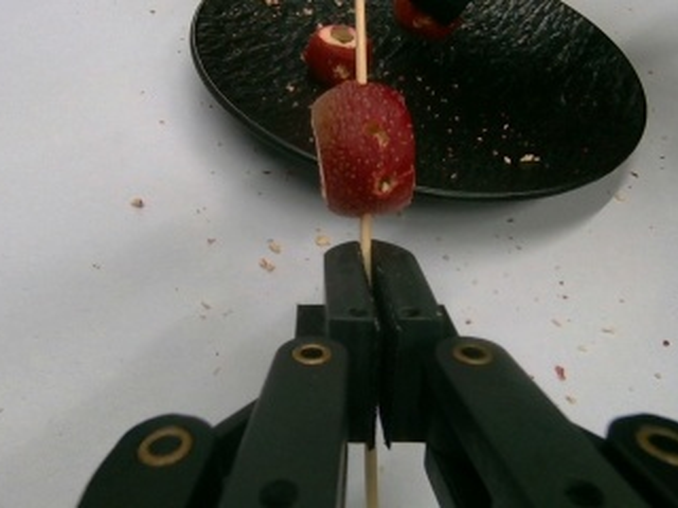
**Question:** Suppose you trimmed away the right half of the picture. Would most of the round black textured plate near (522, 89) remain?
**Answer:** no

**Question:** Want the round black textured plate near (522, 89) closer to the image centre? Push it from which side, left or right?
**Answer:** right

